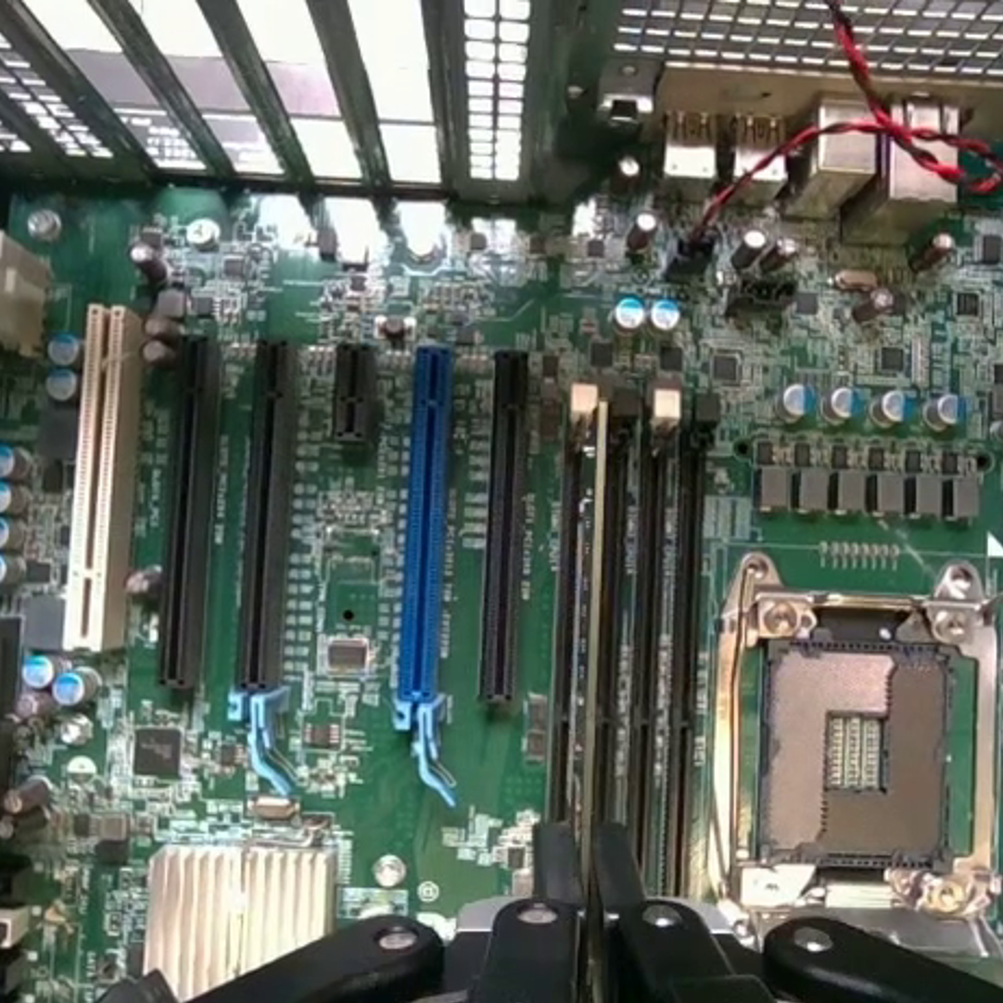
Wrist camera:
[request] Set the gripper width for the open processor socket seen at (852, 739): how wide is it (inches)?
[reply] Around 3.0 in.
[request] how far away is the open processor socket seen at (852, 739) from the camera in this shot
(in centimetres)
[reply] Around 22.8 cm.
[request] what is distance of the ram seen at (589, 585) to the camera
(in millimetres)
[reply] Around 223 mm.
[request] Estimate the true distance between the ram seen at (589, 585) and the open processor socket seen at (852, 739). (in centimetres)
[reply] Around 8.2 cm.
